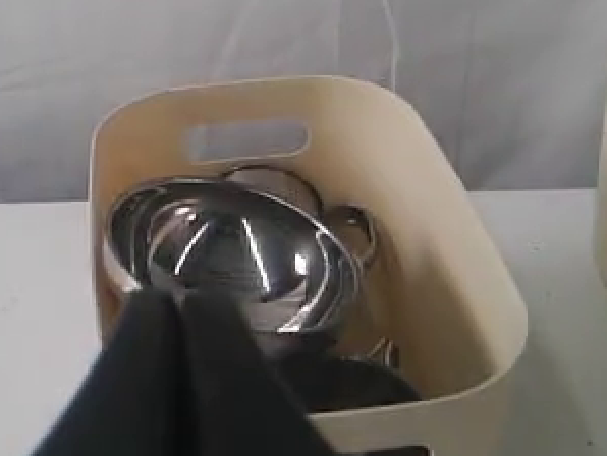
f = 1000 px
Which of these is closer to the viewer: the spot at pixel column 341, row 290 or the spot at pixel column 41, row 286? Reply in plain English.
The spot at pixel column 341, row 290, by the look of it.
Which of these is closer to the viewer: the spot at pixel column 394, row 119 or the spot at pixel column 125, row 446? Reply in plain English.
The spot at pixel column 125, row 446, by the look of it.
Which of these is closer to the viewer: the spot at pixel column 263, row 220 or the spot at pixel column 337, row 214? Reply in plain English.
The spot at pixel column 263, row 220, by the look of it.
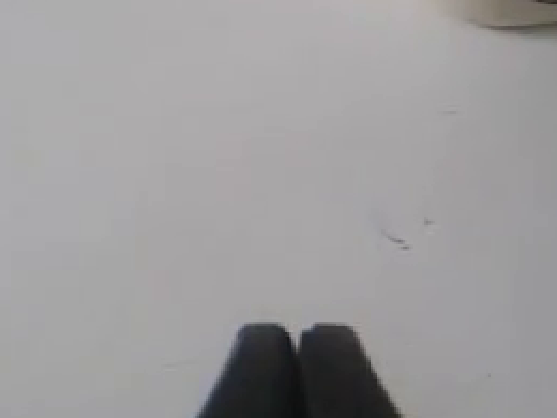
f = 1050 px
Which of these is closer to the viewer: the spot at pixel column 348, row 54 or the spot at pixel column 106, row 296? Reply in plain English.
The spot at pixel column 106, row 296, by the look of it.
